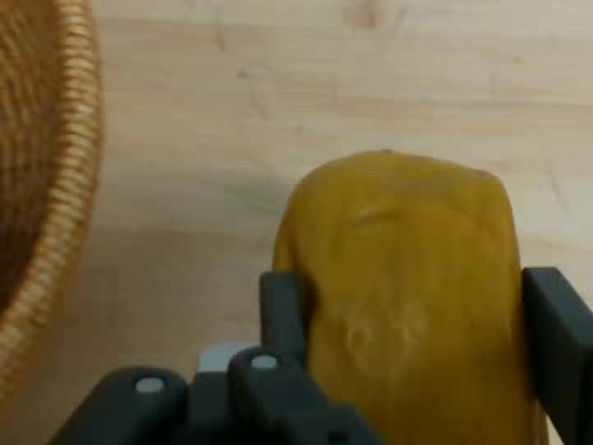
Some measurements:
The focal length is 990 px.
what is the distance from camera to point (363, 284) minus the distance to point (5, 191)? -12.3 cm
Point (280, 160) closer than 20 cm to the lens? no
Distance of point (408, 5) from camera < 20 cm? no
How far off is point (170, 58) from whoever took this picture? 33.4 cm
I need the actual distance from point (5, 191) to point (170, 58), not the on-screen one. 7.1 cm
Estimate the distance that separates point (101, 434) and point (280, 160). 20.5 cm
